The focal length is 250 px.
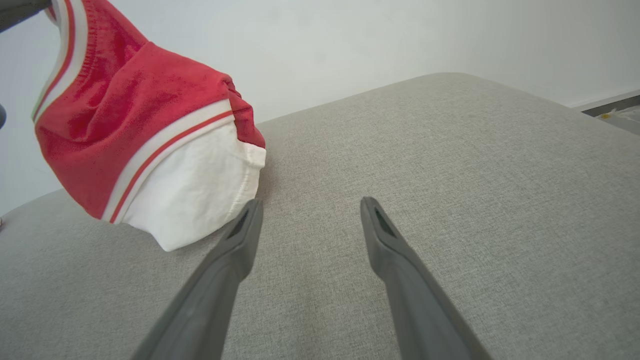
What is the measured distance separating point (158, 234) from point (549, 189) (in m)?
0.318

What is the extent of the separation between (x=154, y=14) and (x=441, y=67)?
0.659 meters

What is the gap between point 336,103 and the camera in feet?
1.416

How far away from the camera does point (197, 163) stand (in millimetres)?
195

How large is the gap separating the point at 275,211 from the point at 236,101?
0.339ft

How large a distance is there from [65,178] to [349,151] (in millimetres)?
251

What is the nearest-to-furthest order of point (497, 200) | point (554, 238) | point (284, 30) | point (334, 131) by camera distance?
1. point (554, 238)
2. point (497, 200)
3. point (334, 131)
4. point (284, 30)

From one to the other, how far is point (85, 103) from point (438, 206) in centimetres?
27.5

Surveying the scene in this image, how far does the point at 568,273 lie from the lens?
5.58 inches

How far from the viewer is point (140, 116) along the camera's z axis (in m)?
0.178

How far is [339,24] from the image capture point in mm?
533

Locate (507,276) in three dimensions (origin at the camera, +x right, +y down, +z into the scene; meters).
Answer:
(0.118, 0.049, 0.151)

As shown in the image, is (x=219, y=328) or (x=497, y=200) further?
(x=497, y=200)

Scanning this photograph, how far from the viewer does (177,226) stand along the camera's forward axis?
201mm

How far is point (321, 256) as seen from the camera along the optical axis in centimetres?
19.2

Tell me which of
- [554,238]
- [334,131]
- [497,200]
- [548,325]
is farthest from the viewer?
[334,131]

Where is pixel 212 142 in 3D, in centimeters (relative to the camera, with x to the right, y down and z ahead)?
(-8.8, -4.7, 19.8)

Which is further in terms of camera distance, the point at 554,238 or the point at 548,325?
the point at 554,238

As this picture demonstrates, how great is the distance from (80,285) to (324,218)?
0.796 ft

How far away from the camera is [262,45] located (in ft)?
1.767

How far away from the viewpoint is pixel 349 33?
0.544 m

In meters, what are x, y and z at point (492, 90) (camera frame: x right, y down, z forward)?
(0.249, -0.157, 0.345)

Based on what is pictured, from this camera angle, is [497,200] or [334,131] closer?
[497,200]
